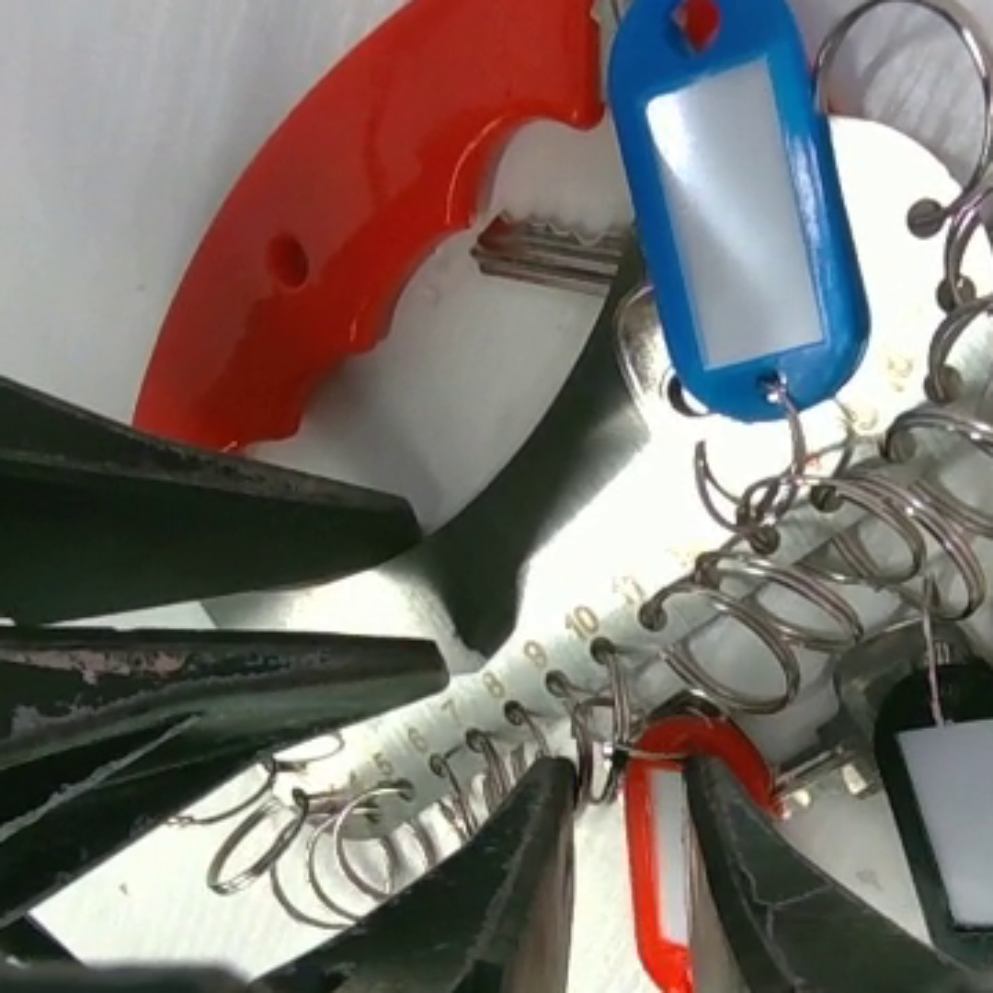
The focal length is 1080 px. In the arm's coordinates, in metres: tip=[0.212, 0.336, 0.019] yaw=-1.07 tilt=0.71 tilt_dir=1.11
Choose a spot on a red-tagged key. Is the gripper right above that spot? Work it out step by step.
Red-tagged key: at (657, 817)
Spot straight below the gripper: (643, 764)
Gap right in the picture ~ 0.002 m
Gap up in the picture ~ -0.008 m
Picture right, in the arm's axes = (cos(yaw), sin(yaw)) = (cos(-1.07), sin(-1.07)) = (0.480, -0.877)
Picture up, in the arm's axes = (-sin(yaw), cos(yaw)) = (0.877, 0.480)
Move = gap right * picture right + gap up * picture up = 0.002 * (0.480, -0.877) + (-0.008) * (0.877, 0.480) = (-0.006, -0.006) m
Target = tip + move = (0.212, 0.336) + (-0.006, -0.006) = (0.206, 0.330) m
Length of the move = sqrt((-0.006)**2 + (-0.006)**2) = 0.008 m
Lined up (within 0.02 m)? 0.008 < 0.02, so yes
